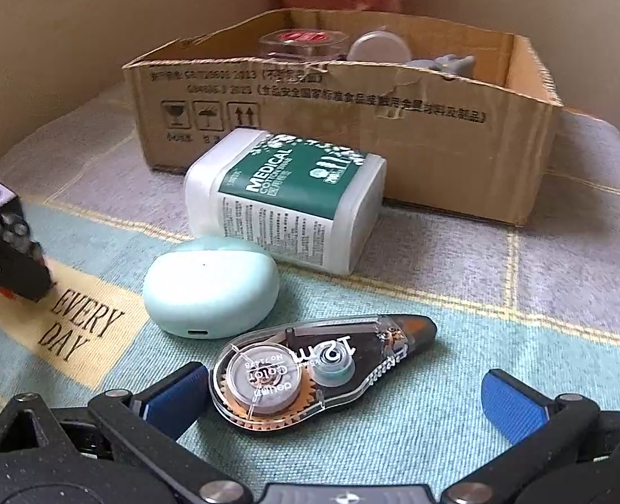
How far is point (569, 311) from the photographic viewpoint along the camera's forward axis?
17.1cm

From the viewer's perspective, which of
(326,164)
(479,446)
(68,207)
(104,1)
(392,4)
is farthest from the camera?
(392,4)

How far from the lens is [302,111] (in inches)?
8.34

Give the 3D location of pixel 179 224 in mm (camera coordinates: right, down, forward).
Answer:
(-73, -16, 229)

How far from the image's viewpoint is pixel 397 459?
4.99 inches

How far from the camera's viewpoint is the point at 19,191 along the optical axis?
0.898ft

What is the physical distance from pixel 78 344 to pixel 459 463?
165mm

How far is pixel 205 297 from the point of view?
6.23 inches

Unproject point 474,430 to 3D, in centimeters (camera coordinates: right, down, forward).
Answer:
(5.8, 6.4, 13.2)

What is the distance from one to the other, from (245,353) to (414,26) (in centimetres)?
36.9

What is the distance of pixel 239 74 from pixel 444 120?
0.11m

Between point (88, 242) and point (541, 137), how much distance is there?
9.77 inches

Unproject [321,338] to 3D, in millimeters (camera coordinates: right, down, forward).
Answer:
(4, 31, 151)

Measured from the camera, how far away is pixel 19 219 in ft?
0.55

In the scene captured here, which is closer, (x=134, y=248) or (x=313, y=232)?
(x=313, y=232)

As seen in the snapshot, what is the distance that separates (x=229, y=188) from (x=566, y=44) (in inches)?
40.55

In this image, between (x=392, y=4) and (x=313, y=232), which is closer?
(x=313, y=232)

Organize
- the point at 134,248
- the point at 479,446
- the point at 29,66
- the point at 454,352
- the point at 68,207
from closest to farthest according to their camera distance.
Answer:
1. the point at 479,446
2. the point at 454,352
3. the point at 134,248
4. the point at 68,207
5. the point at 29,66

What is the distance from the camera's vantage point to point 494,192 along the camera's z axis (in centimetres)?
20.2

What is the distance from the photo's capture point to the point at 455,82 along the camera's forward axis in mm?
175

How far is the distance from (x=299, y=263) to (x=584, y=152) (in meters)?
0.28

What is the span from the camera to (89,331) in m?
0.17

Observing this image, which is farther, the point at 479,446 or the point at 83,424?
the point at 479,446
